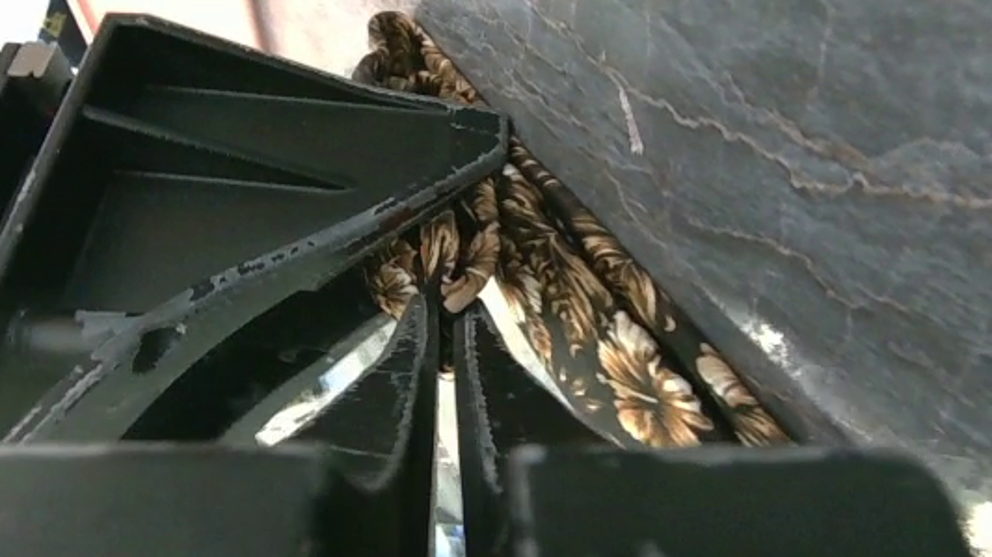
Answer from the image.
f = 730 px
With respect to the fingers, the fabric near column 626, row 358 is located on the right.
